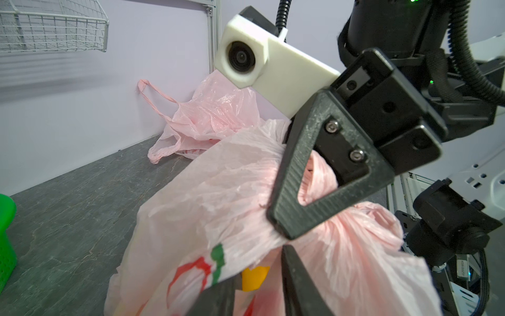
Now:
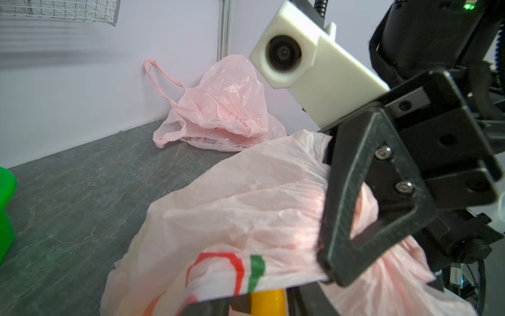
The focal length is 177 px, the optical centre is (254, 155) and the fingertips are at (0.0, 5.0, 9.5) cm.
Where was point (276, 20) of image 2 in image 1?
[227, 29]
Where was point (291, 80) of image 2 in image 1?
[251, 78]
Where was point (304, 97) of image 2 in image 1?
[269, 93]
